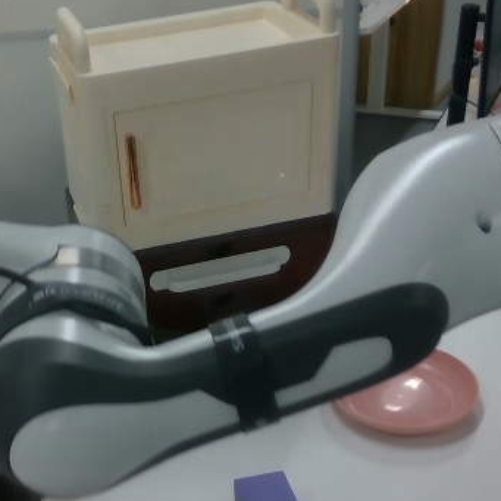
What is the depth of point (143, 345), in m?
0.51
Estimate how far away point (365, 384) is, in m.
0.49
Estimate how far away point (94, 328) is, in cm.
48.3
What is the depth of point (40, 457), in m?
0.46
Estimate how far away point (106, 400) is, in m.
0.46
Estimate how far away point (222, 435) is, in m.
0.49
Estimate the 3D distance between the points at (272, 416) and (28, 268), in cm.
16.6
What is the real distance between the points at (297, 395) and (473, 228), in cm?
12.8
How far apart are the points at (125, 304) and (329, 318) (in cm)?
12.1
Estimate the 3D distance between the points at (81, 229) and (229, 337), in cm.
14.0
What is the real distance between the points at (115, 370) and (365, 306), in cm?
13.1
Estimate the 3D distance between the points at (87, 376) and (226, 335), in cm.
7.5
